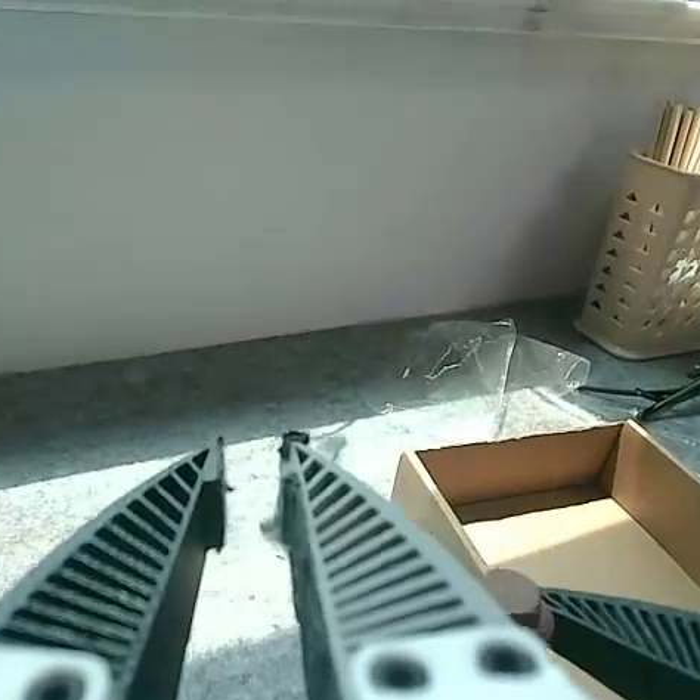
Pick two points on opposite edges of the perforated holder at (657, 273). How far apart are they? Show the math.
Real span ~ 15.2 cm
Edges: (638, 357), (692, 174)
Apparent span = sqrt((692 - 638)**2 + (357 - 174)**2) = 191 px
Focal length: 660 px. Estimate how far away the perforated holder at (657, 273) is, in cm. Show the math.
Distance = focal length * real span / apparent span = 660 * 15.2 / 191 = 52.5 cm
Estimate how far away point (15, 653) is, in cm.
7.6
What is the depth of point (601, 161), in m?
0.588
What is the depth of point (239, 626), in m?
0.315
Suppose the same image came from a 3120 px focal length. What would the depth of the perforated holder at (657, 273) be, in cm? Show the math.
Distance = focal length * real span / apparent span = 3120 * 15.2 / 191 = 248.3 cm
